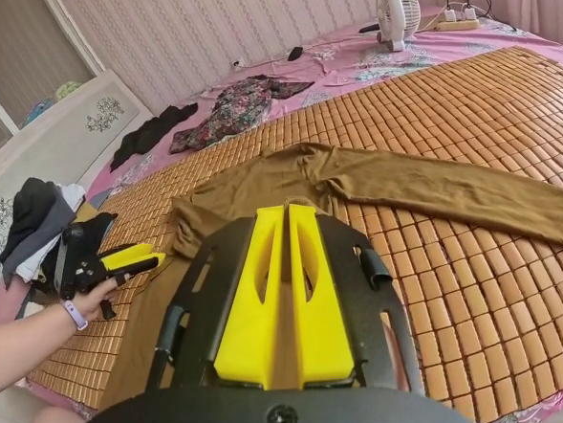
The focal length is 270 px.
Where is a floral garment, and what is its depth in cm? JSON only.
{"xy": [239, 107], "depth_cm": 93.4}
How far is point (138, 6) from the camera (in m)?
1.389
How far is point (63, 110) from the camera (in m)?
1.247
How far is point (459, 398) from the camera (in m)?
0.201
